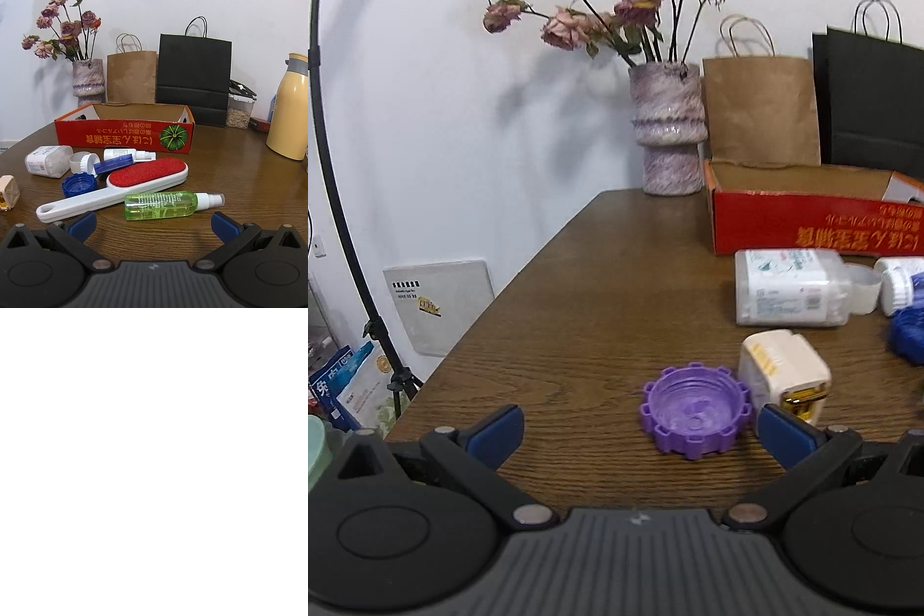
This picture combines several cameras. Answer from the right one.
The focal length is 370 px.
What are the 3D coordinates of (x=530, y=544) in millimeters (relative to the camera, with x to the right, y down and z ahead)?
(-15, 38, 50)

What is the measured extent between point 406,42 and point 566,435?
1004 mm

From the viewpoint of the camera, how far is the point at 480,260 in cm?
91.4

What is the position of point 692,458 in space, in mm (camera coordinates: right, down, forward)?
(35, 70, 159)

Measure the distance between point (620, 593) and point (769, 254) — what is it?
10.12 inches

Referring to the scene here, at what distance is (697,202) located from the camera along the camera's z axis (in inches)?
22.33

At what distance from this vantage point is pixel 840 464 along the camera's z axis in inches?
2.76

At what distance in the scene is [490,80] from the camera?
670mm

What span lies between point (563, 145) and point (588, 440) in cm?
68.5

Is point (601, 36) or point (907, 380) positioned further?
point (601, 36)

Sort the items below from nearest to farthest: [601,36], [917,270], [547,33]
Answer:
[917,270], [547,33], [601,36]

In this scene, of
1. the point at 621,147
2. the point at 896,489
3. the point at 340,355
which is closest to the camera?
the point at 896,489

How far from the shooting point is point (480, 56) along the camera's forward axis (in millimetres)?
643

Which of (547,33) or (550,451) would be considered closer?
(550,451)

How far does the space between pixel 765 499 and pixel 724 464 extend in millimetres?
106

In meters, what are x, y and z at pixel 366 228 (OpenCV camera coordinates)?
(-0.788, -0.253, 0.944)

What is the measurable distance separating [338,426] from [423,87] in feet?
4.19

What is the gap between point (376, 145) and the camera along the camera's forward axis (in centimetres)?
79.7

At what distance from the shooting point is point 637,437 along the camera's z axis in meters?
0.18

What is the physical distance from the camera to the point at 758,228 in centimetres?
34.1

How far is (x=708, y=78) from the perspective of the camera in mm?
563

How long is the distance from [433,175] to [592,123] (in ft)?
1.44

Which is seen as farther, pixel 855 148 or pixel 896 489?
pixel 855 148
